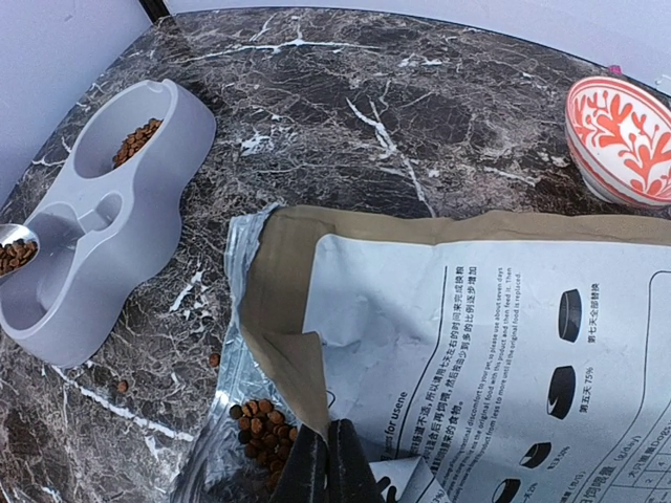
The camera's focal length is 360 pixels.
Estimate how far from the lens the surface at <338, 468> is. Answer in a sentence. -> In this image, the depth of the surface at <338, 468> is roughly 0.068 m.
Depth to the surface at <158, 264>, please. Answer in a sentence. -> The surface at <158, 264> has a depth from the camera of 0.269 m.
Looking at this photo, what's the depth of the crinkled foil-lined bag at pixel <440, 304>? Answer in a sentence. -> The photo places the crinkled foil-lined bag at pixel <440, 304> at a depth of 0.129 m.
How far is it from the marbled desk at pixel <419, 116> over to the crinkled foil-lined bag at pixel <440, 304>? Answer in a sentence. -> The 3D distance between the marbled desk at pixel <419, 116> and the crinkled foil-lined bag at pixel <440, 304> comes to 0.210 m.
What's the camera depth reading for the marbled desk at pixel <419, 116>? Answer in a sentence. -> The marbled desk at pixel <419, 116> has a depth from the camera of 0.285 m.
